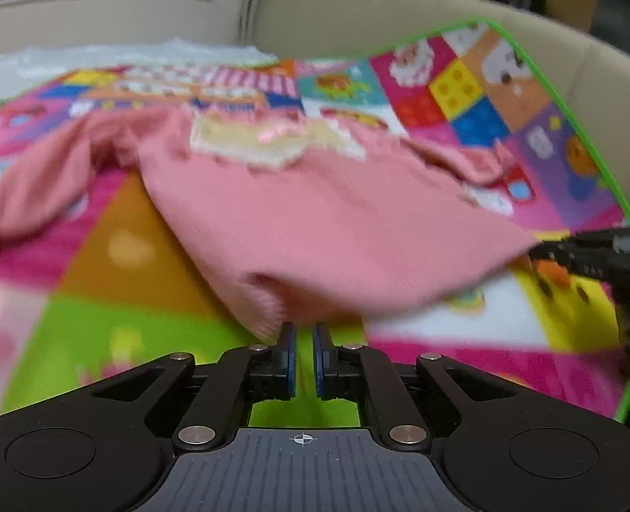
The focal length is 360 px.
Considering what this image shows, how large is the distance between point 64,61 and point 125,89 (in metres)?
0.440

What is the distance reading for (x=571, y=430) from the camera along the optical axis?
53 mm

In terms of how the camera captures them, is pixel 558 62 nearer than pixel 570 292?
No

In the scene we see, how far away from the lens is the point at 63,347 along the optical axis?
5.92 inches

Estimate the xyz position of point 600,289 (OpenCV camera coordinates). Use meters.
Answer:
(0.394, 0.050, 0.375)

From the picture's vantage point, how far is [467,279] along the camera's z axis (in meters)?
0.270

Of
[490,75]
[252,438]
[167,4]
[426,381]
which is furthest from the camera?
[167,4]

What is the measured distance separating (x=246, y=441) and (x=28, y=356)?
158 mm

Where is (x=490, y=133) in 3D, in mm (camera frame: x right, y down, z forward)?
(317, -217, 562)

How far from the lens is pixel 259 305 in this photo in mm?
177

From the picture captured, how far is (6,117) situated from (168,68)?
440 millimetres

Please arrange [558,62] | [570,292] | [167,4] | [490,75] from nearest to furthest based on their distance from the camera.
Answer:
[570,292] < [558,62] < [490,75] < [167,4]

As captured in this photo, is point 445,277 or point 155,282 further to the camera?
point 445,277

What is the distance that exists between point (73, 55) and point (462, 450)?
3.899ft

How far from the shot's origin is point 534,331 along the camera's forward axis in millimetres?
271

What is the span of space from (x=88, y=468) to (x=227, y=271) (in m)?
0.149

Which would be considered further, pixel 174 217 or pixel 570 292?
pixel 570 292

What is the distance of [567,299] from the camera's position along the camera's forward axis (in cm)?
33.2

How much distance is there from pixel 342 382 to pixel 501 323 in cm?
22.1

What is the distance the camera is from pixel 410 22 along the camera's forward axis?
671 mm

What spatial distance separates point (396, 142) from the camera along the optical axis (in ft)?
1.552

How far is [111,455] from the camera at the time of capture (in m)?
0.049

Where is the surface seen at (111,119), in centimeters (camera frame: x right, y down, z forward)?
(-19.9, -13.3, 29.1)
